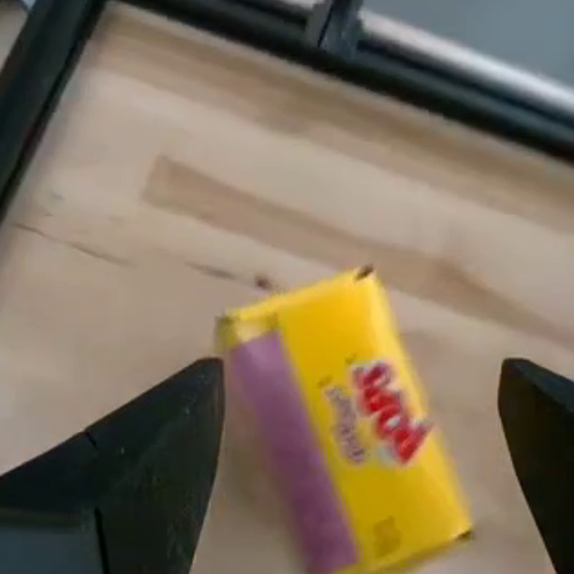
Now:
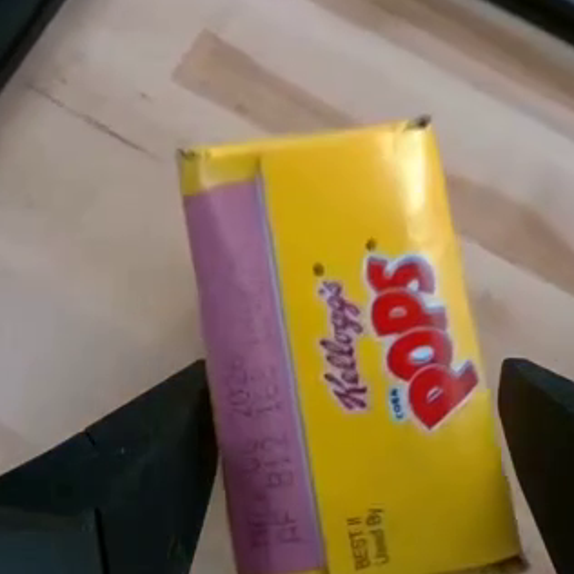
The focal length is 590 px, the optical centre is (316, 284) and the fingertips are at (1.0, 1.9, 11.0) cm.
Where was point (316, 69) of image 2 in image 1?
[258, 173]
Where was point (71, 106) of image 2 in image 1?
[57, 236]
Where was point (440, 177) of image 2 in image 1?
[388, 308]
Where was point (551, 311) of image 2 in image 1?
[473, 337]
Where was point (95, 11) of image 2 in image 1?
[62, 154]
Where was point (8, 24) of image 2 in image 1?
out of view
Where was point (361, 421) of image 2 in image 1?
[366, 469]
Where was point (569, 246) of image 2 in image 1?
[479, 284]
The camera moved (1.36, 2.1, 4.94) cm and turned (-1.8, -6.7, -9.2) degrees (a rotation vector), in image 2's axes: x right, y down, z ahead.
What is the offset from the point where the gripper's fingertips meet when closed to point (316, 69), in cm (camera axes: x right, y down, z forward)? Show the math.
Match in image 1: (258, 173)
Lens distortion: small
Corrected for the turn = (258, 173) rotated by (1.8, 6.7, 9.2) degrees = (347, 152)
Disparity in y = 152 - 69 = 83 px
Pixels from centre = 152 - 284 = -132 px
Depth = (focal length * move down - pixels from centre * move ahead) / disparity = (590 * 2.1 - (-132) * 4.94) / 83 = (1239 - (-652.08)) / 83 = 1891.08 / 83 = 22.8 cm
Right of the camera = (x - centre x) * depth / focal length = (316 - 316) * 22.8 / 590 = 0.0 cm
Down from the camera = (y - centre y) * depth / focal length = (69 - 284) * 22.8 / 590 = -8.3 cm
From the fingertips = (right, down, depth) - fingertips = (0.0, -8.3, 22.8) - (1.0, 1.9, 11.0) = (-1.0, -10.2, 11.8) cm
Is that point where the fingertips would close? no
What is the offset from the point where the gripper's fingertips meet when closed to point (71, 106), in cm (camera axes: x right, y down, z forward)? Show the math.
Match in image 1: (57, 236)
Lens distortion: small
Corrected for the turn = (57, 236) rotated by (1.8, 6.7, 9.2) degrees = (146, 186)
Disparity in y = 186 - 106 = 80 px
Pixels from centre = 186 - 284 = -98 px
Depth = (focal length * move down - pixels from centre * move ahead) / disparity = (590 * 2.1 - (-98) * 4.94) / 80 = (1239 - (-484.12)) / 80 = 1723.12 / 80 = 21.5 cm
Right of the camera = (x - centre x) * depth / focal length = (71 - 316) * 21.5 / 590 = -8.9 cm
Down from the camera = (y - centre y) * depth / focal length = (106 - 284) * 21.5 / 590 = -6.5 cm
From the fingertips = (right, down, depth) - fingertips = (-8.9, -6.5, 21.5) - (1.0, 1.9, 11.0) = (-9.9, -8.4, 10.5) cm
Is that point where the fingertips would close? no
